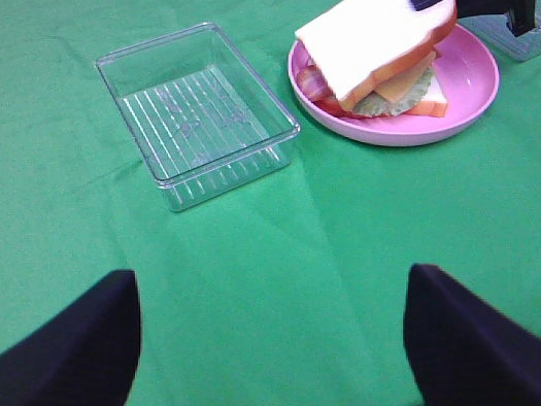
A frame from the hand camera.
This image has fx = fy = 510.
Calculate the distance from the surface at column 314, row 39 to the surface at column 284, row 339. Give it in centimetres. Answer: About 28.4 cm.
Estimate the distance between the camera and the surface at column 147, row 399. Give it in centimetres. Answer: About 35.5 cm.
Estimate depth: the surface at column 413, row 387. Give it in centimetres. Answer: About 35.6 cm.
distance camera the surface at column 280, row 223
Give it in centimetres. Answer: About 43.8 cm.
